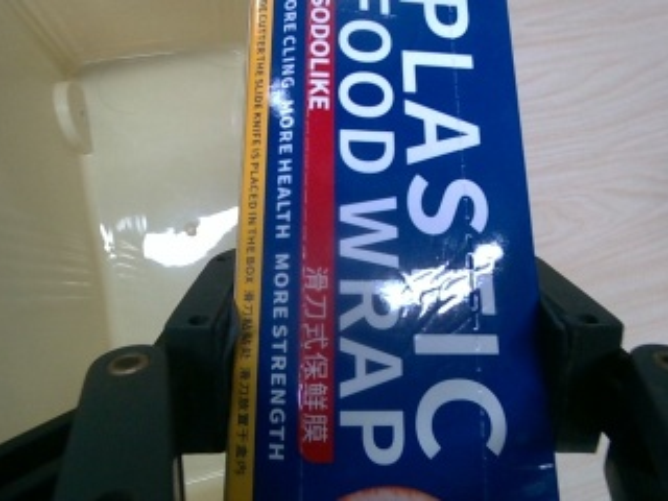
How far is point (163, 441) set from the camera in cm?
5.3

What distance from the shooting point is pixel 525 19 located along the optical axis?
16.40 inches

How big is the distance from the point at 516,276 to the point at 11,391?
21.8 cm

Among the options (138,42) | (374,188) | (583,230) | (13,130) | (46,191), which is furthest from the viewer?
(583,230)

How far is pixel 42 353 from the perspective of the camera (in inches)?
9.08

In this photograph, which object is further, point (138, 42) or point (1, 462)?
point (138, 42)

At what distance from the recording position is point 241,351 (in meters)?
0.078

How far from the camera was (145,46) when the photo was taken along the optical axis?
13.69 inches

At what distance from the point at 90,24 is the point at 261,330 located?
0.334 metres

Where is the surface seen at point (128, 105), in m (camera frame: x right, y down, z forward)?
(-0.159, -0.112, 0.347)

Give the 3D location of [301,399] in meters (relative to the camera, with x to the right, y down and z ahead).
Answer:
(-0.005, 0.025, 0.076)

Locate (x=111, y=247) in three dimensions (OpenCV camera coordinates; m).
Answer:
(-0.165, -0.002, 0.333)

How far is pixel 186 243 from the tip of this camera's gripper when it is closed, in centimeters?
26.0

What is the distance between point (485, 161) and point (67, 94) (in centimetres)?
32.7

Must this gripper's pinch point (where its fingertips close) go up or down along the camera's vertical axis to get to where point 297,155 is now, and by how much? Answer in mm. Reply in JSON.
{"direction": "up", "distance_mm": 26}

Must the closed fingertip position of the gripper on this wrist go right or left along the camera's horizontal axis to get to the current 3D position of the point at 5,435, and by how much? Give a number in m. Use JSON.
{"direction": "left", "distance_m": 0.146}

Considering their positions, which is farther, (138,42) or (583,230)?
(583,230)

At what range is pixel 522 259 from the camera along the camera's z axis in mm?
85

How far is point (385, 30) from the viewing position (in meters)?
0.097

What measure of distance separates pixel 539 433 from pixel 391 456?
0.084 feet

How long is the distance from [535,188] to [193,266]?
0.298m

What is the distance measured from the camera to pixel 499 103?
9.4 cm

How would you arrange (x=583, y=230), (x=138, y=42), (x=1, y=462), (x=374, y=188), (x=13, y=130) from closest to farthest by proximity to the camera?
(x=1, y=462), (x=374, y=188), (x=13, y=130), (x=138, y=42), (x=583, y=230)

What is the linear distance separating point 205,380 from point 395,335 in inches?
1.29

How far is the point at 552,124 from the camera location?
1.349ft

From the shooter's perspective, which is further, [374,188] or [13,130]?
[13,130]

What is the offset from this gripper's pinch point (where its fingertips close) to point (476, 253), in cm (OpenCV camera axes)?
(1.9, -0.7, -2.9)
